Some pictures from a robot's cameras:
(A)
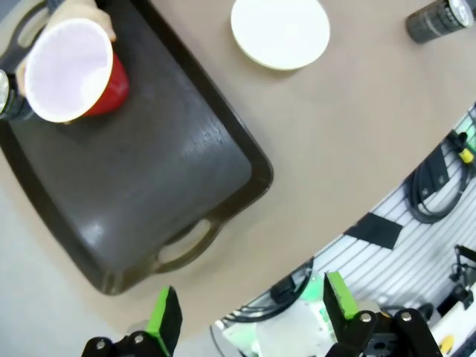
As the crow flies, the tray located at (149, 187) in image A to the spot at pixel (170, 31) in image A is nineteen centimetres.
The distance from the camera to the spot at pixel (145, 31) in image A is twenty-nine centimetres.
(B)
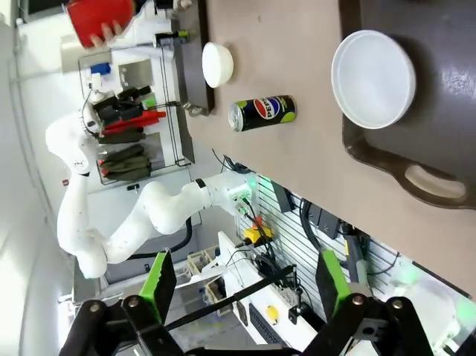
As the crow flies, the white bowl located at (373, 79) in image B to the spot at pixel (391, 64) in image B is three centimetres.
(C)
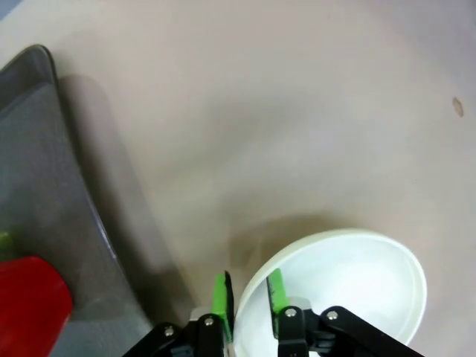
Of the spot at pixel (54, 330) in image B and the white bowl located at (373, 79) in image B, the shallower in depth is the white bowl located at (373, 79) in image B.
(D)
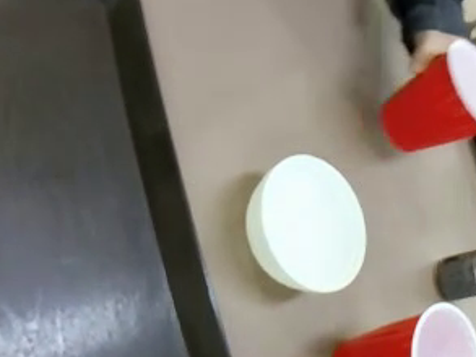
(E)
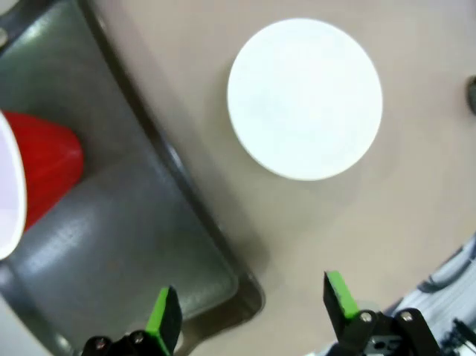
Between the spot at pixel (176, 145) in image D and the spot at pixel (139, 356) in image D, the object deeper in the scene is the spot at pixel (176, 145) in image D.
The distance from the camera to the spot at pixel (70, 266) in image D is thirty-eight centimetres.
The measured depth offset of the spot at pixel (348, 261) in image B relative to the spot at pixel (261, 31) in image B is eleven centimetres.
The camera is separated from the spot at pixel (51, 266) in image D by thirty-seven centimetres.
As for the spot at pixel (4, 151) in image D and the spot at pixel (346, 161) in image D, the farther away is the spot at pixel (346, 161) in image D.
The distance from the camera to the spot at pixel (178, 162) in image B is four hundred twenty-four centimetres.
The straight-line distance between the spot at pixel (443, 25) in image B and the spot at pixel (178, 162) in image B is four hundred twenty-two centimetres.
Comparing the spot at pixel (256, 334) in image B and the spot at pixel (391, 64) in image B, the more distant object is the spot at pixel (256, 334) in image B.
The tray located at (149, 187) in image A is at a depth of thirty-two centimetres.
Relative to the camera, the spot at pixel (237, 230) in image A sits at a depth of thirty-four centimetres.
